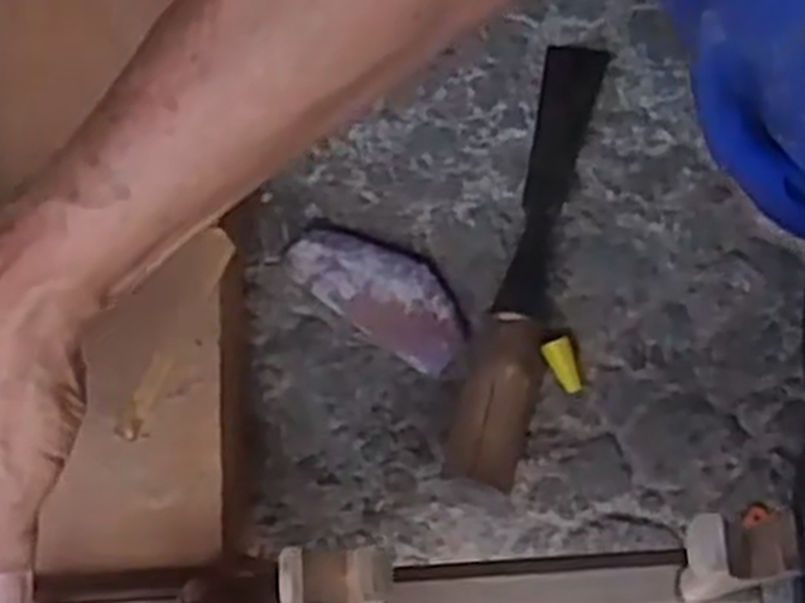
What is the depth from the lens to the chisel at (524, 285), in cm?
64.1
